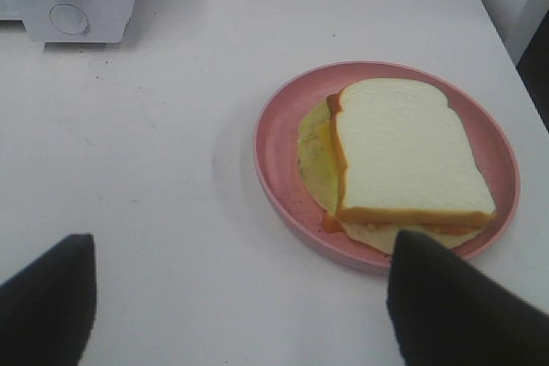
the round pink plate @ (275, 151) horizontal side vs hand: right
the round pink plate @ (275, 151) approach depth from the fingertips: 29.1 centimetres
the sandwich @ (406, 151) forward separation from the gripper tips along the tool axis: 24.0 centimetres
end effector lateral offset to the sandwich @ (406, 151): 12.5 centimetres right
